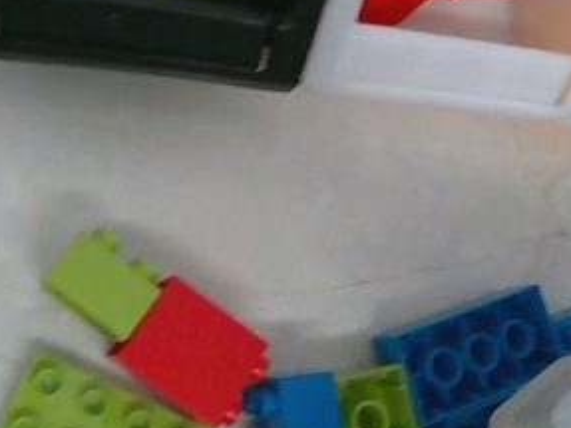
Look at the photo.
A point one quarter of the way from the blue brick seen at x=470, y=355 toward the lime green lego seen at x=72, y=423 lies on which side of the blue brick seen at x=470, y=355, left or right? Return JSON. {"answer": "left"}
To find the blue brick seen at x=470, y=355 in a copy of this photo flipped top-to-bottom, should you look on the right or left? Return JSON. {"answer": "right"}
